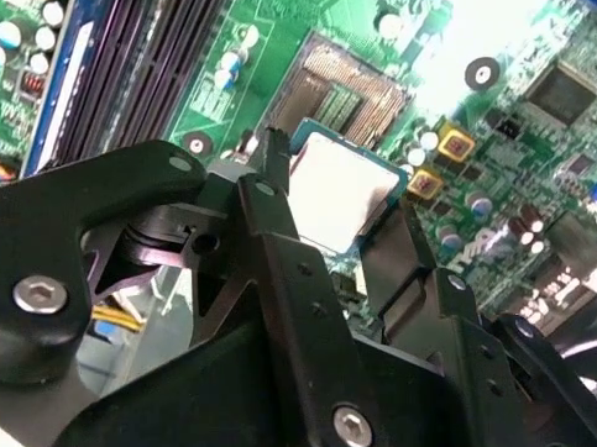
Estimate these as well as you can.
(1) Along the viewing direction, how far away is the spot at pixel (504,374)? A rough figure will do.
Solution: approximately 93 mm
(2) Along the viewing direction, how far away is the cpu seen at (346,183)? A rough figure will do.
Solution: approximately 151 mm
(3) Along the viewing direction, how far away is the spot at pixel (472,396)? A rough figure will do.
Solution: approximately 83 mm
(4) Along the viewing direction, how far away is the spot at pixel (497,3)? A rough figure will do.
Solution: approximately 156 mm
